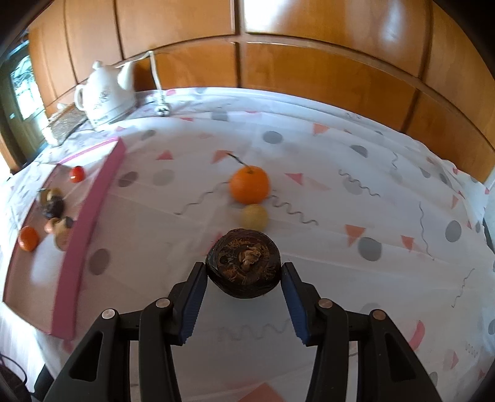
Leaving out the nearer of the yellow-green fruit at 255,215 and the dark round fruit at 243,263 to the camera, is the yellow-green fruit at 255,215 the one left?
Yes.

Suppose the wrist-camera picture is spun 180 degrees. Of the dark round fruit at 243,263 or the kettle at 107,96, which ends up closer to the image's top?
The dark round fruit.

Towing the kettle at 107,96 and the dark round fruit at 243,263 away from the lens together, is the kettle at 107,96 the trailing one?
No.

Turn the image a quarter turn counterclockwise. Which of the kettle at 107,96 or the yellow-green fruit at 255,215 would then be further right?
The yellow-green fruit.

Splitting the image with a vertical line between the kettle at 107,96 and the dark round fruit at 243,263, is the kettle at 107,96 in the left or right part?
Left.

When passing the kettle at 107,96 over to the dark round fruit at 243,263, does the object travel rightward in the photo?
Yes.

